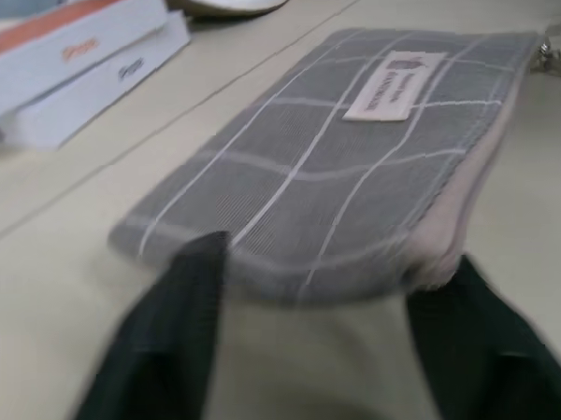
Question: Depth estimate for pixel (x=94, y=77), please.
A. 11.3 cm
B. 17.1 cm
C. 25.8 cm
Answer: C

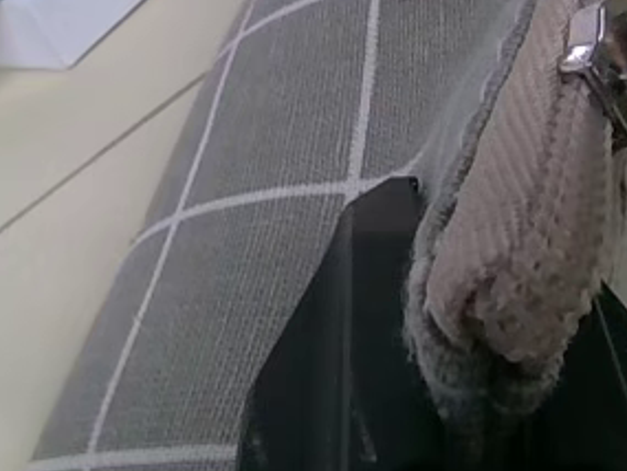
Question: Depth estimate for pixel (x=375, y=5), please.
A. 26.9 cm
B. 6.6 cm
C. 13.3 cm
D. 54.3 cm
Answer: C

